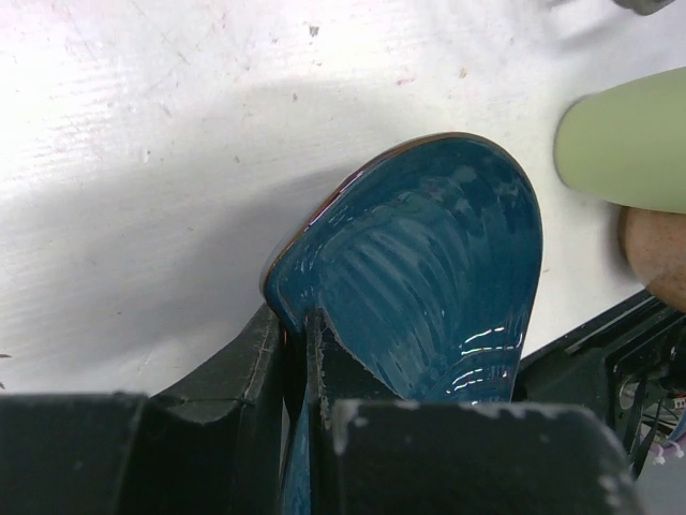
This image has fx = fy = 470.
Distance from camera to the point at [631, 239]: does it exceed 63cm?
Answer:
No
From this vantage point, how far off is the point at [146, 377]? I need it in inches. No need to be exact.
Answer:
8in
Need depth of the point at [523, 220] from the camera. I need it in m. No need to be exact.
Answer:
0.19m
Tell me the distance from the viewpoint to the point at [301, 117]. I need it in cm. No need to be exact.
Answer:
21cm
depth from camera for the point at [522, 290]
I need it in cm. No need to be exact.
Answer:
21cm
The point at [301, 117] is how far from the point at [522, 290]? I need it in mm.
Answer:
127mm
